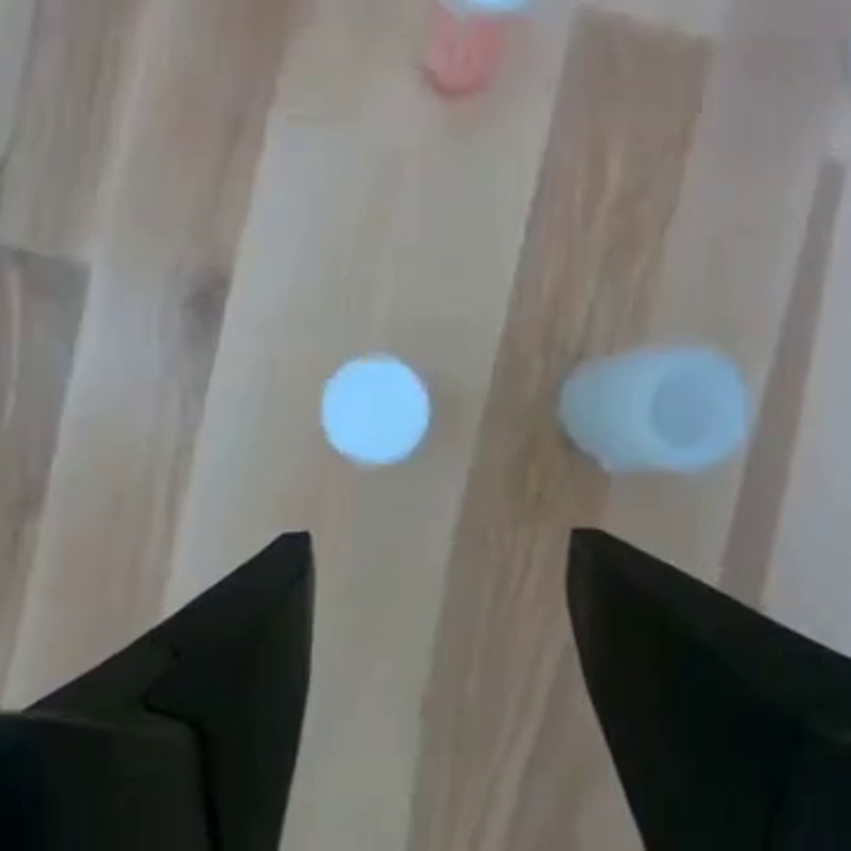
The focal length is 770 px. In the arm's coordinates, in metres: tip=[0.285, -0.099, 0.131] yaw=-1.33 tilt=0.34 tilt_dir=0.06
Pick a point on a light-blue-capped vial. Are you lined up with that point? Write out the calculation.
Light-blue-capped vial: pixel (374, 407)
Spot straight below the gripper: (375, 485)
Offset right in the image ≈ -0.004 m
Offset up in the image ≈ 0.024 m
Image right, in the arm's axes = (cos(yaw), sin(yaw)) = (cos(-1.33), sin(-1.33)) = (0.238, -0.971)
Image up, in the arm's axes = (-sin(yaw), cos(yaw)) = (0.971, 0.238)
Move = offset right · image right + offset up · image up = -0.004 · (0.238, -0.971) + 0.024 · (0.971, 0.238) = (0.022, 0.010) m
New position = tip + move = (0.285, -0.099) + (0.022, 0.010) = (0.307, -0.089) m
Distance to move = √(0.022² + 0.010²) = 0.024 m
Lined up (within 0.02 m)? 0.024 ≥ 0.02, so no
